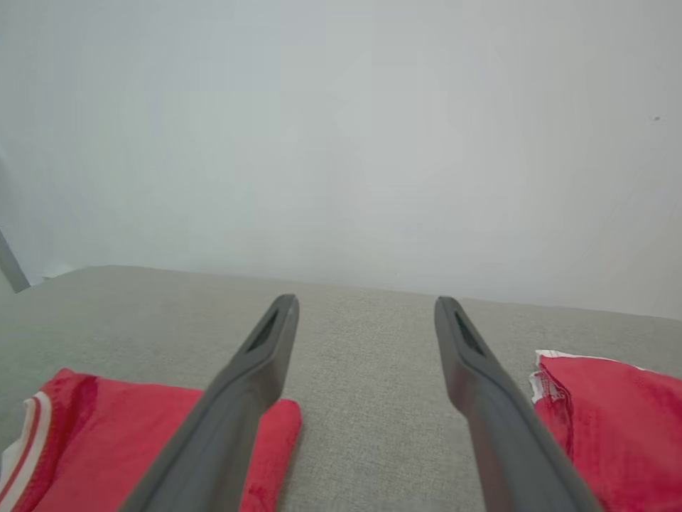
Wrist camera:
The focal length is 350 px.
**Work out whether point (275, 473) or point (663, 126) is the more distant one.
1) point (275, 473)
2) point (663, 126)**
2

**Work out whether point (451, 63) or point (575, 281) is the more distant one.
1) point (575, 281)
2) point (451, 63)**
1

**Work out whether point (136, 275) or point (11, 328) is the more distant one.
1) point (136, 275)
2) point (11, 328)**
1

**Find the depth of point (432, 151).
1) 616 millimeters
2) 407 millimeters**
1

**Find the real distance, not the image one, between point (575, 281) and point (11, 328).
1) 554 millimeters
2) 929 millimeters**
2

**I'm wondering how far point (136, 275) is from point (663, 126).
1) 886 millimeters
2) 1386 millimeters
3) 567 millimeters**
1

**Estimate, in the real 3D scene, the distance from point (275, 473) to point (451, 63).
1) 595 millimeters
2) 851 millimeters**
1

